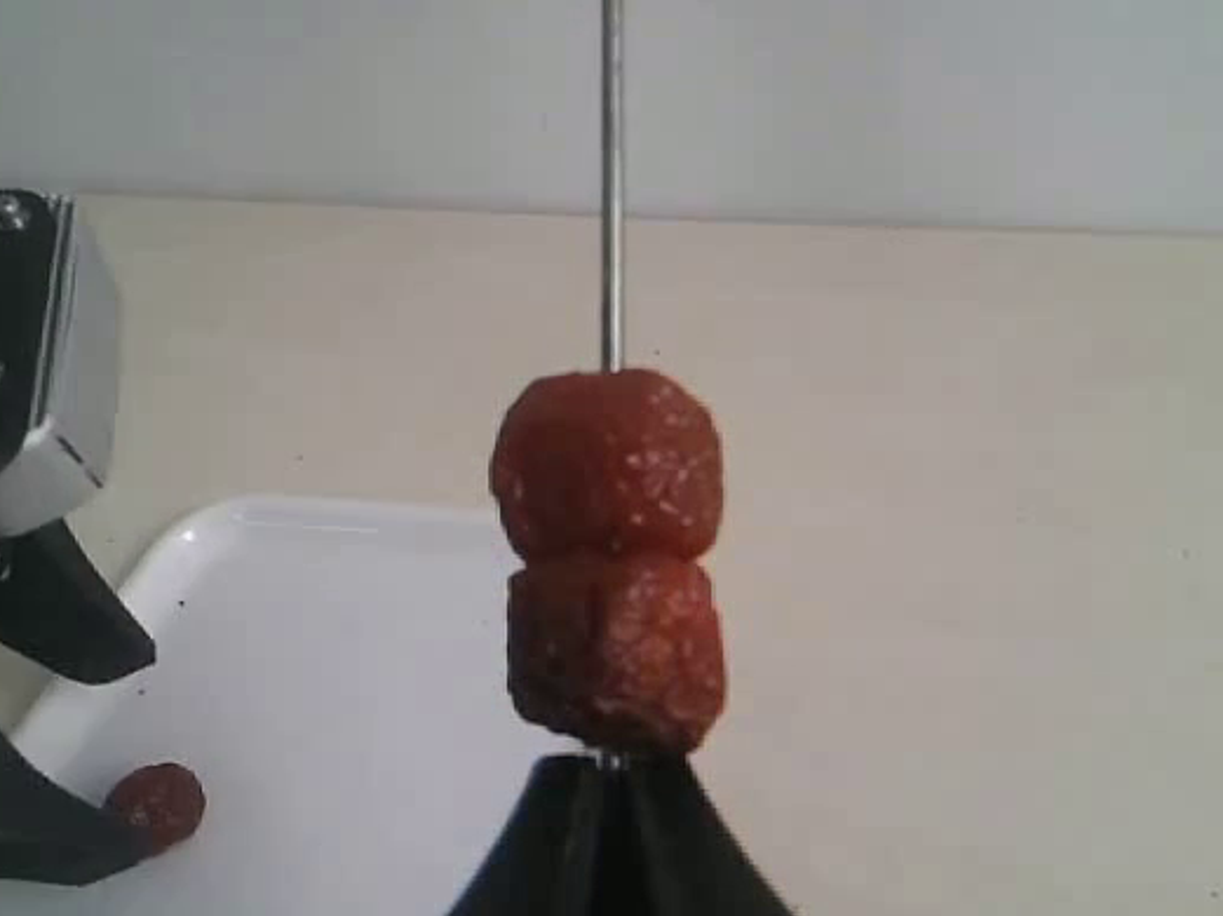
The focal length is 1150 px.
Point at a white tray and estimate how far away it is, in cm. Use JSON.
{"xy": [325, 682], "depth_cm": 35.4}
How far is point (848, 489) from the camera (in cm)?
37.3
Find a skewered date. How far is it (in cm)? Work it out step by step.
Pixel: (616, 644)
Edges: (508, 649), (721, 656)
Size in pixels = √((721 - 508)² + (656 - 649)²) = 213 px
Actual size ≈ 2.1 cm
Distance = focal length × actual size / size in pixels = 1150 × 2.1 / 213 = 11.3 cm
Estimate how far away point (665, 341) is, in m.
0.45
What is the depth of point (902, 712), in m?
0.31
